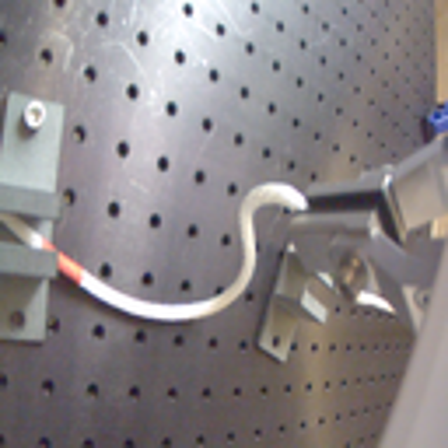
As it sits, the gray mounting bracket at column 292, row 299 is 1in tall.
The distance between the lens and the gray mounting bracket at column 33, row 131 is 6in.
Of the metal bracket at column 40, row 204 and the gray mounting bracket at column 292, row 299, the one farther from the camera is the gray mounting bracket.
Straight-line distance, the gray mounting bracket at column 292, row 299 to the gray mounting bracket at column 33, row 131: 7in.
